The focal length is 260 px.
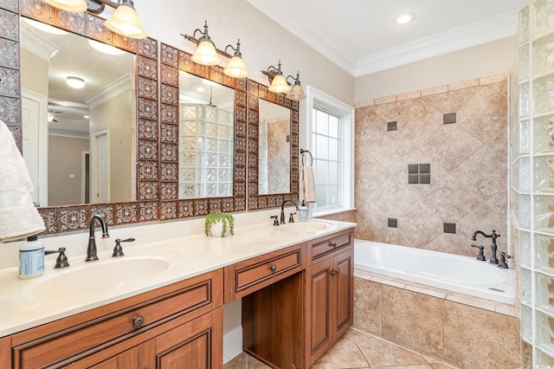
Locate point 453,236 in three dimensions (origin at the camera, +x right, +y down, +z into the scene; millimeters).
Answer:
(1867, 555, 2752)

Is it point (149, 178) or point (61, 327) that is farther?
point (149, 178)

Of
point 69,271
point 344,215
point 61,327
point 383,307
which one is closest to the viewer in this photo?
point 61,327

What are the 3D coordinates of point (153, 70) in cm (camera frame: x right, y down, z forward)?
(-69, -64, 145)

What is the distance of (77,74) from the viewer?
1.23 meters

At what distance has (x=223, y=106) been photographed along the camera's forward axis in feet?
5.98

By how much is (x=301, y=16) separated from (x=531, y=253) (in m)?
2.36

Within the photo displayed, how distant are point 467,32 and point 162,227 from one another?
3308 mm

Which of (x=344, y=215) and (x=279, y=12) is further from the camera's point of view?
(x=344, y=215)

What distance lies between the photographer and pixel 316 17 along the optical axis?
2.40 m

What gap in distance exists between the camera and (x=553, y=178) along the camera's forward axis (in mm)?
1084

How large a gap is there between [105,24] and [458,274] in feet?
11.1

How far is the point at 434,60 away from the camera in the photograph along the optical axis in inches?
113

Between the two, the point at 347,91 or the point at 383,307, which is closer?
the point at 383,307

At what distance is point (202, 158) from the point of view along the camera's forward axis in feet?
5.57

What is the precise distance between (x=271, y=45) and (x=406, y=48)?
171 centimetres

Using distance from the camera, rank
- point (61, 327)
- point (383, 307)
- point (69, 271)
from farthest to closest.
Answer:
point (383, 307) > point (69, 271) > point (61, 327)

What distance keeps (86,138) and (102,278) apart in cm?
66

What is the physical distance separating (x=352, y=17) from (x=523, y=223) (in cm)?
214

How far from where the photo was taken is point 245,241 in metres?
1.54

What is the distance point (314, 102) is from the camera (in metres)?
2.81

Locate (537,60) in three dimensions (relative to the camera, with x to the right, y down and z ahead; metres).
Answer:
(1.15, -0.55, 1.14)

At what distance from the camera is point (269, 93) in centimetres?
217
